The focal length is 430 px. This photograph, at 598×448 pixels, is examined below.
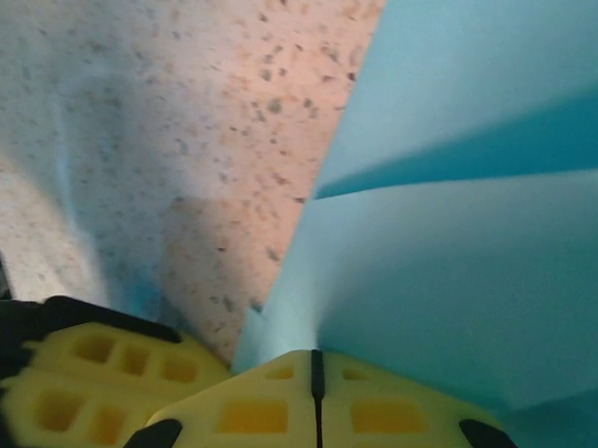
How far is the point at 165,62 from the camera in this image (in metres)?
0.115

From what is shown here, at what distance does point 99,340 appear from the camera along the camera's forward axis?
0.122 m

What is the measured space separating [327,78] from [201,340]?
0.092m

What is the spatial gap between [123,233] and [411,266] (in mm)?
115

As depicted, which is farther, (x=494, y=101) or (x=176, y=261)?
(x=176, y=261)

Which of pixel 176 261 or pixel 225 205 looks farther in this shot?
pixel 176 261

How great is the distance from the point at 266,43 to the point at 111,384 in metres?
0.090

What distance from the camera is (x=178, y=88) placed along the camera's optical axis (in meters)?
0.114

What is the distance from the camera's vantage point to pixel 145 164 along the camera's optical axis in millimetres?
134

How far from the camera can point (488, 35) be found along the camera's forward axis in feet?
0.204

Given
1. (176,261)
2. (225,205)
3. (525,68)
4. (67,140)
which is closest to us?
(525,68)

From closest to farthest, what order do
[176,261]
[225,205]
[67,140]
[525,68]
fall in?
[525,68]
[225,205]
[176,261]
[67,140]

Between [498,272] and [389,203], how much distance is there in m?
0.022

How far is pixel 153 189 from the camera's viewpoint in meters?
0.135

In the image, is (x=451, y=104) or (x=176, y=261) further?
(x=176, y=261)

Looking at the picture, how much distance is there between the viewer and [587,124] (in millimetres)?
56

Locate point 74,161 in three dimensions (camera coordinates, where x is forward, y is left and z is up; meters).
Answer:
(0.168, 0.087, 0.024)

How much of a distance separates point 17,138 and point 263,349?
169 mm

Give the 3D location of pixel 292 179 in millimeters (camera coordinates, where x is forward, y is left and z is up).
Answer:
(95, 1, 10)

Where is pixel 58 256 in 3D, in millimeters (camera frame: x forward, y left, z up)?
(204, 112, -15)

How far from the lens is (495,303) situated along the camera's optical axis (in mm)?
63

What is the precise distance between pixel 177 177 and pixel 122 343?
0.049 m

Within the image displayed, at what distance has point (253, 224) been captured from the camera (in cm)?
10.7
